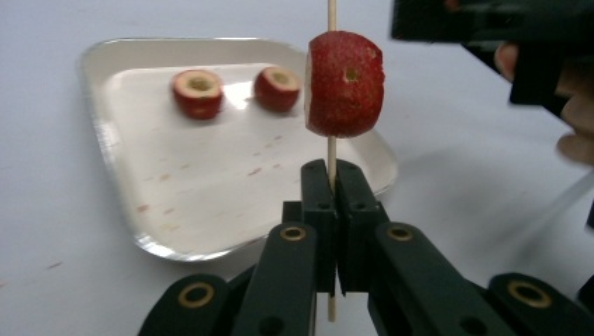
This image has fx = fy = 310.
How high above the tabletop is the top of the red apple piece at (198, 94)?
2.2 cm
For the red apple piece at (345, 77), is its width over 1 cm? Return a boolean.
true
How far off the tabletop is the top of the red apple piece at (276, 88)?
2.4 cm
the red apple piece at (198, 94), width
2.6 cm
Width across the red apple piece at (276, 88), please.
2.8 cm
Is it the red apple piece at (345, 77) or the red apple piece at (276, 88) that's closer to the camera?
the red apple piece at (345, 77)
